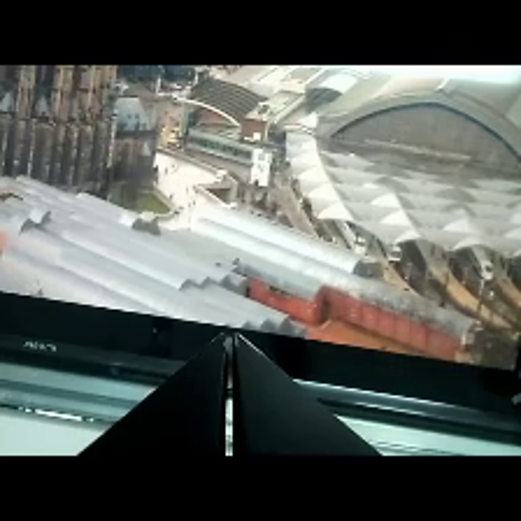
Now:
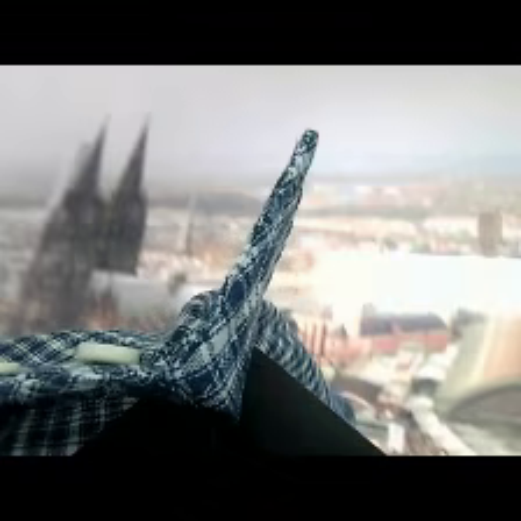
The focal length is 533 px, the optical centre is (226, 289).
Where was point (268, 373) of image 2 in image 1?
on the gripper
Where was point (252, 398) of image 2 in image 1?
on the gripper
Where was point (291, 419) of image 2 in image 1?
on the gripper
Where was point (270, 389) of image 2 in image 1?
on the gripper
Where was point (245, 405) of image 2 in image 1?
on the gripper
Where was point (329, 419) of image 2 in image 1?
on the gripper
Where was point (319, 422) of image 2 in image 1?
on the gripper
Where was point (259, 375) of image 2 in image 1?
on the gripper
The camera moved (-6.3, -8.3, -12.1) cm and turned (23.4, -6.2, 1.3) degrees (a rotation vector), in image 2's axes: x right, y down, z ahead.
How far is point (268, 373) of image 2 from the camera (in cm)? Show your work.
Same point in image 1: it moves with the camera, so can't triangulate
Depth ≈ 12.2 cm
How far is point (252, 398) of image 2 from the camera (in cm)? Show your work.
Same point in image 1: it moves with the camera, so can't triangulate
Depth ≈ 10.7 cm
